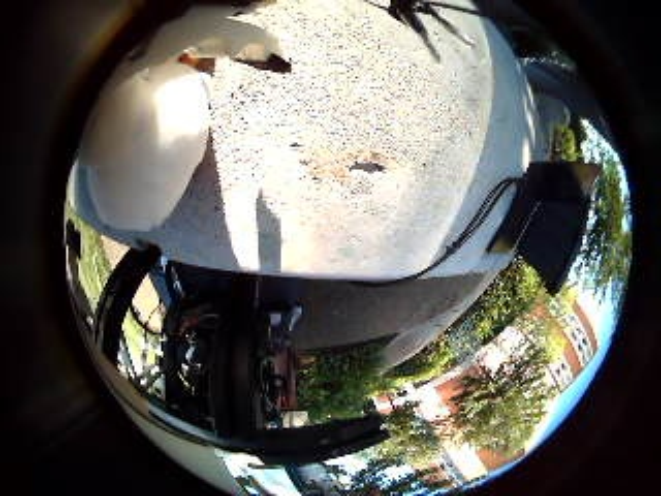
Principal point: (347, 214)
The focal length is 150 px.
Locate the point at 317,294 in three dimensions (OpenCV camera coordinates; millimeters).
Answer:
(-168, 399, 905)

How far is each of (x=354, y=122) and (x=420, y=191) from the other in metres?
0.09

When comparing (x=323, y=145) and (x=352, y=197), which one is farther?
(x=352, y=197)

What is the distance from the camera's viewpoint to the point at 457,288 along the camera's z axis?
169.5 centimetres

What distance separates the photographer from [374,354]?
158.1 centimetres

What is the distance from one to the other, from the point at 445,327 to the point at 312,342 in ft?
11.68

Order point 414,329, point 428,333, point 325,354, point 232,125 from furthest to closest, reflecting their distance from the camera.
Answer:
1. point 428,333
2. point 414,329
3. point 325,354
4. point 232,125

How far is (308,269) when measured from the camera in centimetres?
15.3

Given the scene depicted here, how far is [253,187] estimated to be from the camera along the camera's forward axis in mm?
98

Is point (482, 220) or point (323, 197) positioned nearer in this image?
point (323, 197)

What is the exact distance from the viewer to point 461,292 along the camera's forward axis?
6.184ft

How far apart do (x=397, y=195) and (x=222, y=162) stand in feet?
0.47

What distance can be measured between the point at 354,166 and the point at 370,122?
0.04 meters

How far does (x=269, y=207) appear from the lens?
0.358 feet

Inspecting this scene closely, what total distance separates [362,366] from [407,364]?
4005 mm

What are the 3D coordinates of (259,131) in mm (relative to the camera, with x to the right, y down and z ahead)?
(-54, -62, 81)

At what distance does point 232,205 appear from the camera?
0.325 ft

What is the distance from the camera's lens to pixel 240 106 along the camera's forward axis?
6.8 centimetres

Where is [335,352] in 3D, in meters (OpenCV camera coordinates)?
(-0.103, 1.428, 1.512)

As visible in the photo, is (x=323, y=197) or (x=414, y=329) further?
(x=414, y=329)

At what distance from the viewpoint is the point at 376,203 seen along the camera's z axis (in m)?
0.14

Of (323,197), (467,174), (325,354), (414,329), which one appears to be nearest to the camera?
(323,197)

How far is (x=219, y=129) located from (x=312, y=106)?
0.06 metres
